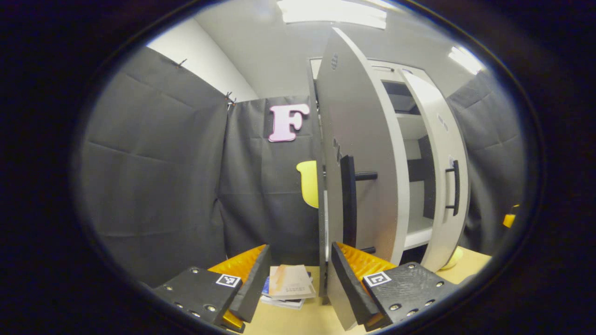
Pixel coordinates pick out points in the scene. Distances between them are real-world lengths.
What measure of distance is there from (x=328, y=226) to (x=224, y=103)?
1.231 meters

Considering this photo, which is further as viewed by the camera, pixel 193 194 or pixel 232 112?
pixel 232 112

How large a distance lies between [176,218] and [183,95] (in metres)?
0.810

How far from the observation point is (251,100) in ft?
3.516

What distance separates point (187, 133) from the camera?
2.190ft

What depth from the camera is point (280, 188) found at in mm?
890

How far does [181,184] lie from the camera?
60.6cm

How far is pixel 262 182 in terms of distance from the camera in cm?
90.2

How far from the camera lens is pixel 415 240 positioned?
1.116 feet

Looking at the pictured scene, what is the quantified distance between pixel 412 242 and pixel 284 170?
0.799m

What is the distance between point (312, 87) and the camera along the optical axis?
415mm

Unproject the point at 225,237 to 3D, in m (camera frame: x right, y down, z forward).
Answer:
(-0.500, 0.529, 0.832)

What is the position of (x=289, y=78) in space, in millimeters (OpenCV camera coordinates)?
(-161, -1788, 2125)

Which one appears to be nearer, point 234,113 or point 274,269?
point 274,269

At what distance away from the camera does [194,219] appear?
2.116ft

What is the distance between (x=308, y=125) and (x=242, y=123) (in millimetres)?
493

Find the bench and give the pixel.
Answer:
(298, 321)
